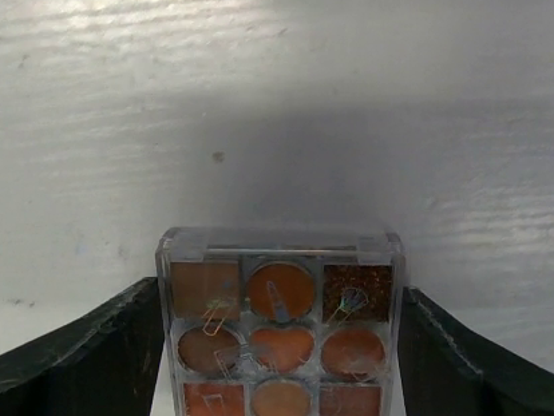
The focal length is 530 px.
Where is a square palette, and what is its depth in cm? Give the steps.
Pixel: (283, 320)
Edges: (166, 337), (394, 341)
Apparent span = √((394 − 166)² + (341 − 337)²) = 228 px
Physical span ≈ 6.0 cm
Depth = focal length × physical span ÷ apparent span = 530 × 6.0 ÷ 228 = 13.9 cm
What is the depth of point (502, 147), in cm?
13.3
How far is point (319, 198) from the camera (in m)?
0.140
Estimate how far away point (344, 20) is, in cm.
12.2
